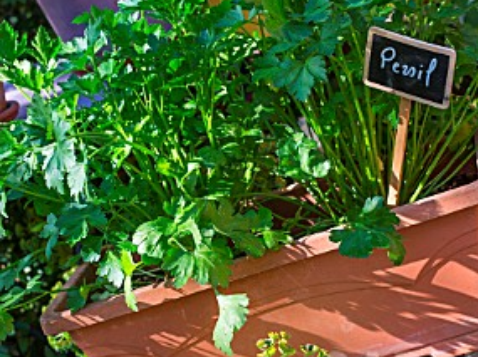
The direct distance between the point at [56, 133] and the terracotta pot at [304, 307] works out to 0.30 m.
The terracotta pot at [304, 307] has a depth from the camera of 1.60 m.
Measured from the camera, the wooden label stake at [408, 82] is 1.53 m away.
